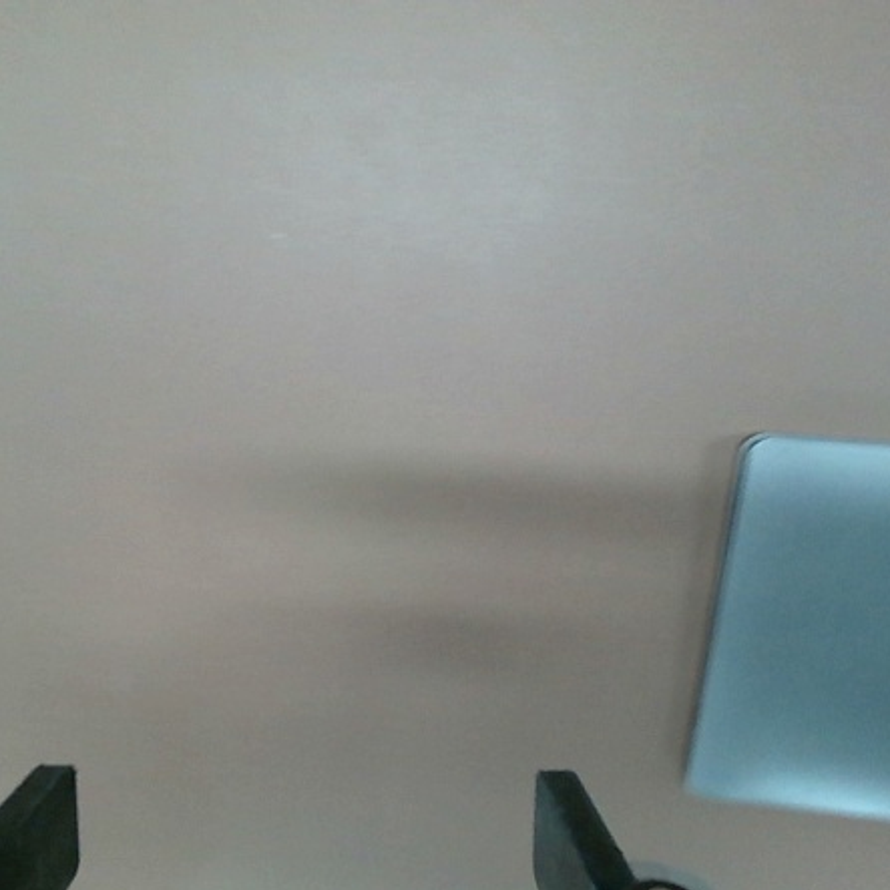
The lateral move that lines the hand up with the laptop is 27.4 cm right.
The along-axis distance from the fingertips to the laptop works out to 24.8 cm.
